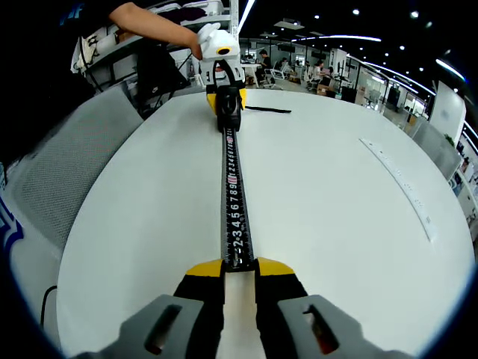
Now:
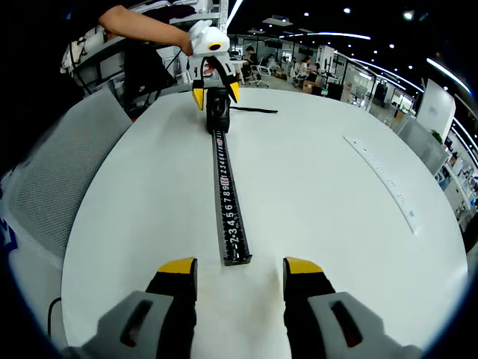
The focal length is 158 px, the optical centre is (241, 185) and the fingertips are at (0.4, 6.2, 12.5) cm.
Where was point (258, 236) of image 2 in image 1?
[265, 240]
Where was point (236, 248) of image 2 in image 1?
[239, 253]
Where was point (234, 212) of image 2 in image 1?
[241, 212]
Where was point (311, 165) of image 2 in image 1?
[325, 167]
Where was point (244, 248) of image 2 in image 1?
[248, 253]
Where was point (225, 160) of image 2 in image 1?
[234, 158]
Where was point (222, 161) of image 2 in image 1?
[231, 159]
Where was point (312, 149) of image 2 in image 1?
[327, 150]
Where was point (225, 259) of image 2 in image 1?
[226, 264]
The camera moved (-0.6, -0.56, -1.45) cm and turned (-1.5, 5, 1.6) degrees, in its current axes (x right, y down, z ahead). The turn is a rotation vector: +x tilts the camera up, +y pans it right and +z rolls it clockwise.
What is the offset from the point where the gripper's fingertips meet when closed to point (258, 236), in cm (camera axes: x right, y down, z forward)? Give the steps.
Match in image 1: (265, 240)
Lens distortion: small
With the camera's turn undone = (265, 240) rotated by (1.5, -5, -1.6) degrees = (252, 234)
Shift in x = 252 − 258 = -6 px, too small to triangulate
Depth by eye ≈ 16.4 cm
Right of the camera ≈ 1.8 cm
Down from the camera ≈ 5.6 cm
From the fingertips = (right, down, depth) − fingertips = (1.8, 5.6, 16.4) − (0.4, 6.2, 12.5) = (1.4, -0.6, 3.9) cm
Between the fingers? no
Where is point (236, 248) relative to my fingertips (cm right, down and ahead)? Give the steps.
Match in image 1: (239, 253)
Lens distortion: small
With the camera's turn undone = (239, 253) rotated by (1.5, -5, -1.6) degrees = (227, 249)
Shift in x = 227 − 236 = -9 px, too small to triangulate
Depth by eye ≈ 13.6 cm
Right of the camera ≈ -0.5 cm
Down from the camera ≈ 5.8 cm
From the fingertips = (right, down, depth) − fingertips = (-0.5, 5.8, 13.6) − (0.4, 6.2, 12.5) = (-0.9, -0.4, 1.1) cm
Between the fingers? maybe
